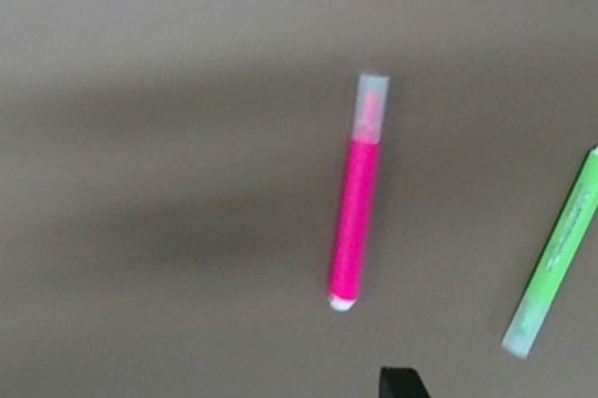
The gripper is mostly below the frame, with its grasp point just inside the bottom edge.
How far ahead of your fingertips is the pink marker near (370, 86), counting only the way the gripper faces?

Roughly 22.5 cm ahead of the tips.

What is the two-direction offset between the gripper axis and the pink marker near (370, 86)?

Jog 9.3 cm to the right and 5.4 cm up.

